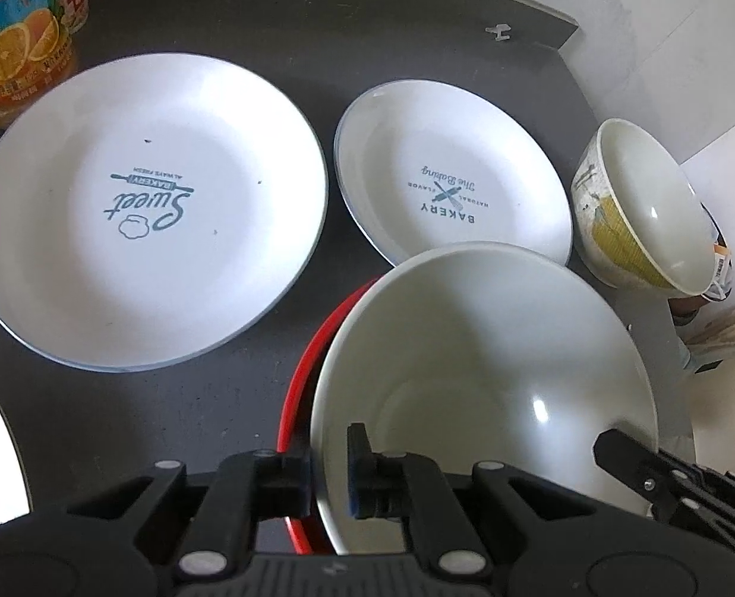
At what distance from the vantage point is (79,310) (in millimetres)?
195

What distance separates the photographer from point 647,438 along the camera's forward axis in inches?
6.20

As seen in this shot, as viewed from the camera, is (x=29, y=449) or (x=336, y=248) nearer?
(x=29, y=449)

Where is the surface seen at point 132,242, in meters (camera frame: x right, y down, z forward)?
(-0.130, -0.033, 0.221)

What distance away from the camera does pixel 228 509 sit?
0.233 feet

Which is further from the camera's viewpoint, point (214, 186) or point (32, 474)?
point (214, 186)

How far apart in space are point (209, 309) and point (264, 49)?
0.224 meters

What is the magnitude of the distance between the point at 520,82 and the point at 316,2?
0.700 feet

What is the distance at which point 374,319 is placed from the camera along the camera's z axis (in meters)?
0.153

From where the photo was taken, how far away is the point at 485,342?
0.195m

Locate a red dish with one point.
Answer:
[302, 384]

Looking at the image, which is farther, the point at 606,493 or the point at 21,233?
the point at 21,233

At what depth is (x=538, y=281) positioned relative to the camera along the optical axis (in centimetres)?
17.4

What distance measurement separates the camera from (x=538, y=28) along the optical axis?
0.416 m

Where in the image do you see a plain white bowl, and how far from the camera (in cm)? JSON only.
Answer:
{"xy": [480, 384], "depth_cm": 20.5}

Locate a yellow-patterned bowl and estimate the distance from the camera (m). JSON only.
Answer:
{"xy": [641, 206], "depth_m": 0.345}

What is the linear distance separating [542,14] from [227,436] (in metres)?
0.510

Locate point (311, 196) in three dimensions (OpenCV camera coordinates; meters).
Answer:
(-0.029, -0.055, 0.230)

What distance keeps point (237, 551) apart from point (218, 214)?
0.699 feet

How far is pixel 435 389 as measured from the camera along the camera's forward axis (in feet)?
0.660
